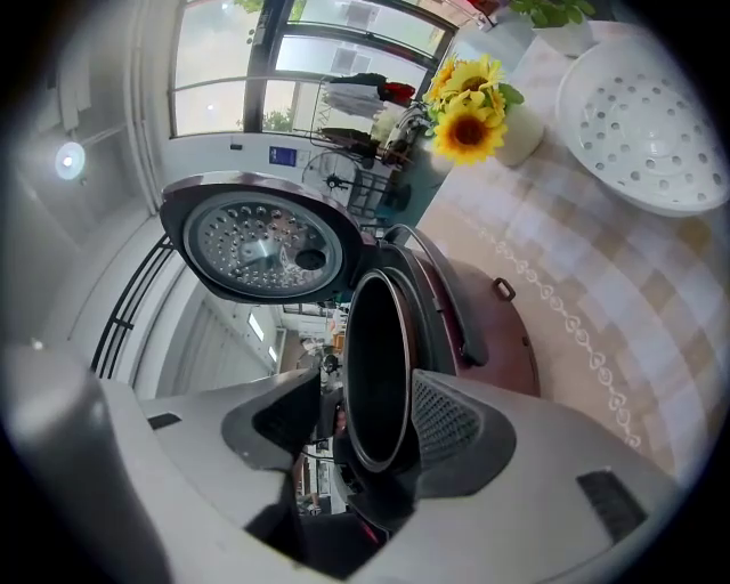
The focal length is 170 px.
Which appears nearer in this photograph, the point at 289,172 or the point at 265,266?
the point at 265,266

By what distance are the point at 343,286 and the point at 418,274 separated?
0.184 metres

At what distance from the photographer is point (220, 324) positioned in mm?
2361

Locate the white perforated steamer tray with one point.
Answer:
(650, 126)

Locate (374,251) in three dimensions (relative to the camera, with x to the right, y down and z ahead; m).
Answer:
(0.013, -0.052, 0.230)

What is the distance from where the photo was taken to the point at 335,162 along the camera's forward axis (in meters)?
2.331

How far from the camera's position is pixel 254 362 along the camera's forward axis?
12.997 feet

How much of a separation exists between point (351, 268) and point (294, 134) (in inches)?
124.60

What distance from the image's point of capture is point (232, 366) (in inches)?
107.38

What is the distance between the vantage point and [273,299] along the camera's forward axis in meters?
0.320

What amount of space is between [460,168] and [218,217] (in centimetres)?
44.9

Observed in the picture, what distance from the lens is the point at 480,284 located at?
0.162 m

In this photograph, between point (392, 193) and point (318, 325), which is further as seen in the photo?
point (318, 325)

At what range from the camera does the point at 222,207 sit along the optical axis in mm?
144

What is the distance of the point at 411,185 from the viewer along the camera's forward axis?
6.782ft

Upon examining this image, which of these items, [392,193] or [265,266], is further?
[392,193]

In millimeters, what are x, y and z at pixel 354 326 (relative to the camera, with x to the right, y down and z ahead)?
(-18, 64, 292)

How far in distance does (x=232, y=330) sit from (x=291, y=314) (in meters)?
3.332
